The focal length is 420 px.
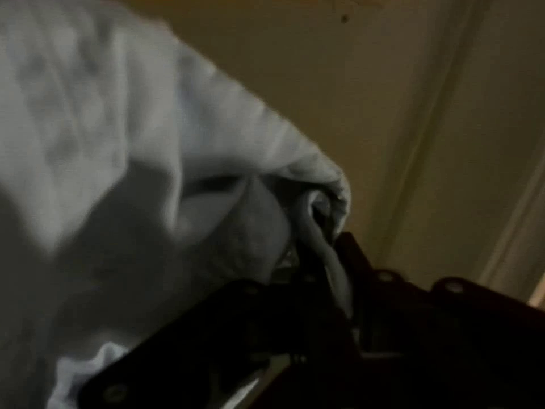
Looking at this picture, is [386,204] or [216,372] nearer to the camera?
[216,372]

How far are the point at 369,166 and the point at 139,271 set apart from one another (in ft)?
1.213

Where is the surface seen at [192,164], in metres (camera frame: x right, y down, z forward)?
(-0.030, -0.015, 0.156)

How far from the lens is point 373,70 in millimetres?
464

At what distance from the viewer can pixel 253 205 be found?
16.6 cm

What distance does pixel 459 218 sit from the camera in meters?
0.450

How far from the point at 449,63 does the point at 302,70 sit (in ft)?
0.529

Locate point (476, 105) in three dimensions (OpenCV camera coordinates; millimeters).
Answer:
(200, -98, 425)

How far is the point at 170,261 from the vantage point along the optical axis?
6.28 inches

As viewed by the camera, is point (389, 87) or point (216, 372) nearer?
point (216, 372)

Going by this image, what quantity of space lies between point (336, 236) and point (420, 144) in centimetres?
33.1

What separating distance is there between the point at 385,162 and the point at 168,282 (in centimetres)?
36.3

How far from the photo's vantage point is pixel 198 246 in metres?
0.164

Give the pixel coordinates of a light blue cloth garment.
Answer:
[234, 124]

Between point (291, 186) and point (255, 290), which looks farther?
point (291, 186)

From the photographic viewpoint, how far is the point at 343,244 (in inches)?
6.01

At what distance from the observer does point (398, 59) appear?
1.479 ft

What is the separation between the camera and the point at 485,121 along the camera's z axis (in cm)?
42.3
